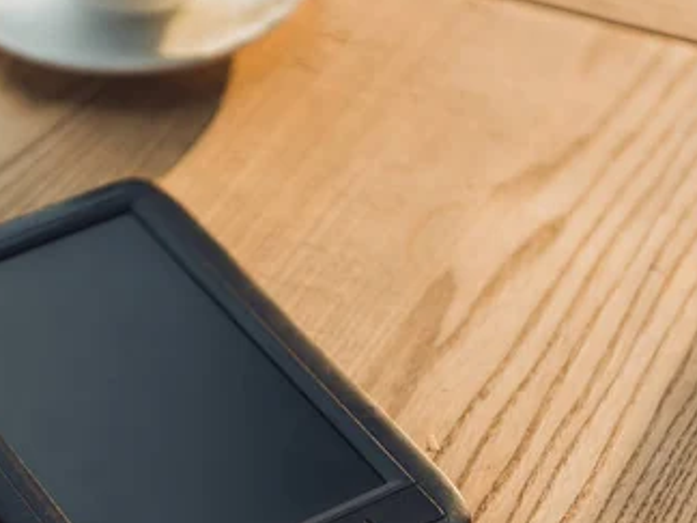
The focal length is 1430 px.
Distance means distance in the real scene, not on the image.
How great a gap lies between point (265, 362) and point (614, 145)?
0.29 metres

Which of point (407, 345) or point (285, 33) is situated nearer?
point (407, 345)

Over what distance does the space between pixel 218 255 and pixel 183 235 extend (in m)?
0.02

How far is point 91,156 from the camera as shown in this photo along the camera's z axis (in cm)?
83

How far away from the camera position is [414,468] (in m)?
0.64

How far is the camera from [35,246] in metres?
0.74

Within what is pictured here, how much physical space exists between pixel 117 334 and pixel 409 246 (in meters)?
0.18

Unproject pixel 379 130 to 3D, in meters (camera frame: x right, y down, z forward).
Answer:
(0.02, -0.08, 0.86)

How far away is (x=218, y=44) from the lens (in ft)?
2.88

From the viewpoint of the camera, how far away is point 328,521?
2.01ft

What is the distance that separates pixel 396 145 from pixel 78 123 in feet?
0.63

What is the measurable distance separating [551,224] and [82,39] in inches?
12.3

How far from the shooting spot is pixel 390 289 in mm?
760

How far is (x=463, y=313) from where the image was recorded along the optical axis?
75cm

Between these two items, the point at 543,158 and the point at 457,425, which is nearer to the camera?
the point at 457,425

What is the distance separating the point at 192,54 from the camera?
2.85 ft

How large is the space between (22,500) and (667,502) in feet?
0.96

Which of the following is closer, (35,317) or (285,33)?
(35,317)

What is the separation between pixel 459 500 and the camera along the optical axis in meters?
0.63

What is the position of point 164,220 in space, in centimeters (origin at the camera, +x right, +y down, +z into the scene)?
(-10, -2, 75)

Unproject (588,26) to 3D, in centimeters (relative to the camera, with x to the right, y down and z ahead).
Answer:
(15, -15, 94)
